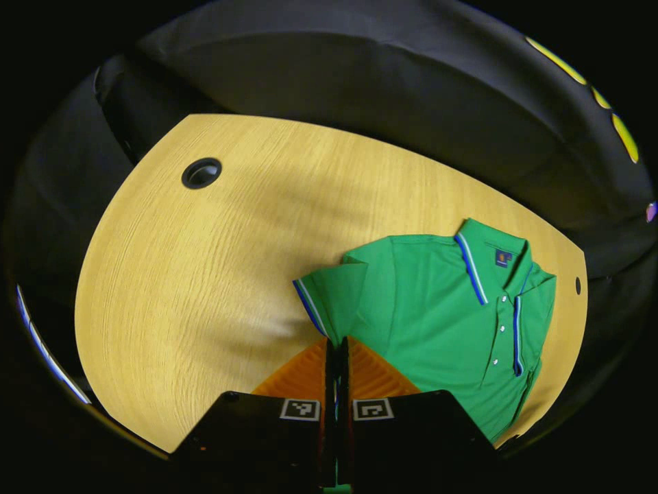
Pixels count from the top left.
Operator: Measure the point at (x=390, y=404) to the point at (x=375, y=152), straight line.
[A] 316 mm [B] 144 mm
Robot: A
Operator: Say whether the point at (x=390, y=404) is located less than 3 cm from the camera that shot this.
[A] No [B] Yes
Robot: A
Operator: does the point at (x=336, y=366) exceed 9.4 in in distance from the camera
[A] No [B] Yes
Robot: A
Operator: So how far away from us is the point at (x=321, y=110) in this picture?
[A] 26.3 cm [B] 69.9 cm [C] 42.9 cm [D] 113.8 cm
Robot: A
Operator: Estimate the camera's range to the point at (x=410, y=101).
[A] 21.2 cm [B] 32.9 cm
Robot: A
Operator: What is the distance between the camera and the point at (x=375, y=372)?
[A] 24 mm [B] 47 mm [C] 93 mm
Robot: C
